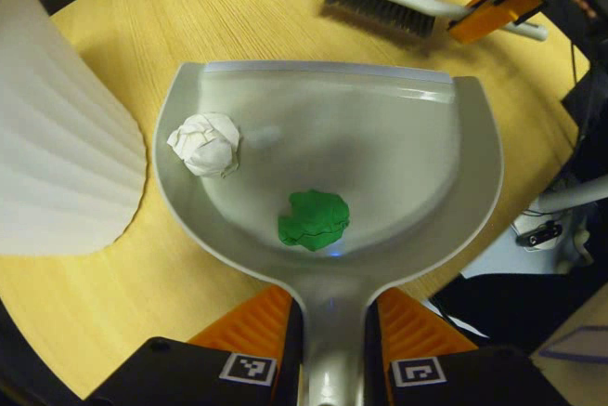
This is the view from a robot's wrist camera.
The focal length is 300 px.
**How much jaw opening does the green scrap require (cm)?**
4

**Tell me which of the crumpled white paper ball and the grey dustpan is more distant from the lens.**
grey dustpan

